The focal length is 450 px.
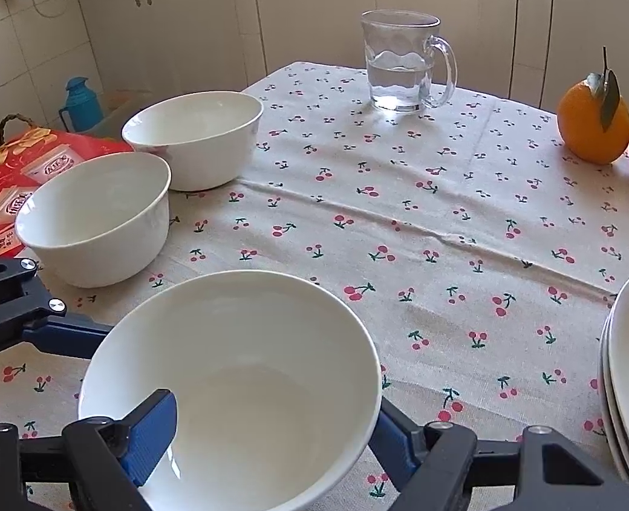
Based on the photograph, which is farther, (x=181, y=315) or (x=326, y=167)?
(x=326, y=167)

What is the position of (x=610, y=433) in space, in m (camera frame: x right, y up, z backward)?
(0.125, -0.069, -0.146)

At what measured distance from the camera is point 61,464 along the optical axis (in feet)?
0.25

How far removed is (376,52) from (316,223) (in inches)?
8.37

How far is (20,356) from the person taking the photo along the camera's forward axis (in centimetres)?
22.5

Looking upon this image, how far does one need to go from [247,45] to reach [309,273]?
4.121 feet

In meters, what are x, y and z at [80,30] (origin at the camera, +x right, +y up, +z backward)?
(-0.917, 0.947, -1.493)

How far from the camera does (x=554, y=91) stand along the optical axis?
3.174 feet

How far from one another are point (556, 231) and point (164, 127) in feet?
1.05

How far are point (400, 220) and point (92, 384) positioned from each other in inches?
8.70

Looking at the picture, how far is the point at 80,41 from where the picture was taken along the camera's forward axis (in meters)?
1.52

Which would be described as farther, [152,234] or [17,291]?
[152,234]

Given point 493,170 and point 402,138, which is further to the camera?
point 402,138

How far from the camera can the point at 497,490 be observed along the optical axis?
0.15 m

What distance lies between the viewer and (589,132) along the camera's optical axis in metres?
0.34

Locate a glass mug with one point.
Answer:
(400, 63)

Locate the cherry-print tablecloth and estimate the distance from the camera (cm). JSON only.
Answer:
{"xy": [406, 220], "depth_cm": 30.5}

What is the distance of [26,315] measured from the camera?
0.491 feet

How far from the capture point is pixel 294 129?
1.368 ft
